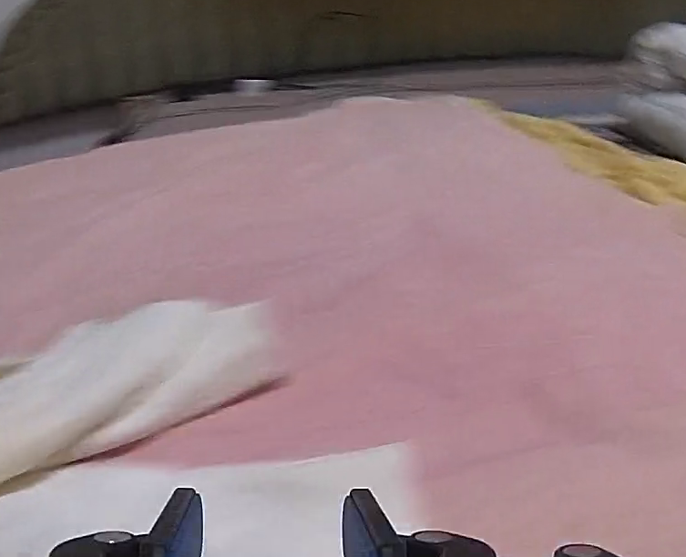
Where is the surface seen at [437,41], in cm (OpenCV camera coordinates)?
(23.4, -57.5, 156.5)

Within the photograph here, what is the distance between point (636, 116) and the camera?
33.36 inches

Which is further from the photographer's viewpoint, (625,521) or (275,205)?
(275,205)

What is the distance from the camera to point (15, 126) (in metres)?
1.426

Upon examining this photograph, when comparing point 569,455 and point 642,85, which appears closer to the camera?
point 569,455

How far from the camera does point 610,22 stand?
1653 millimetres

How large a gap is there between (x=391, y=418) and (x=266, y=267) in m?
0.175

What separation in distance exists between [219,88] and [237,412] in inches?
51.69

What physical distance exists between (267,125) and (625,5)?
4.423 feet

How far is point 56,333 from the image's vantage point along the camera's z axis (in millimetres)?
357

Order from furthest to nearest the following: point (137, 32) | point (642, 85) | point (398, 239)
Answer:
point (137, 32) → point (642, 85) → point (398, 239)

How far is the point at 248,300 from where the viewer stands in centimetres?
37.4

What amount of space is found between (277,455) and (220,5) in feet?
4.506

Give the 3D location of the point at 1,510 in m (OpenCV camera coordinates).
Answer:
(-0.120, 0.080, 0.208)

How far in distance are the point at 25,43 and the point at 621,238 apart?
137.0 centimetres

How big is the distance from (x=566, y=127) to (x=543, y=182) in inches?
8.42

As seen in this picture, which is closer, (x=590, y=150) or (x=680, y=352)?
(x=680, y=352)

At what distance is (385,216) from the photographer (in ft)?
1.585

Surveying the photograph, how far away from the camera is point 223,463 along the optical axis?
24.1 cm

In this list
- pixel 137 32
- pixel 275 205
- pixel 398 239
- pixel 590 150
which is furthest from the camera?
pixel 137 32

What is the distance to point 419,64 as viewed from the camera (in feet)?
5.160

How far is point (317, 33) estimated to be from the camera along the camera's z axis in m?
1.487

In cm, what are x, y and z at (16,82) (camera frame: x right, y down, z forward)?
(-71.8, -46.1, 136.1)
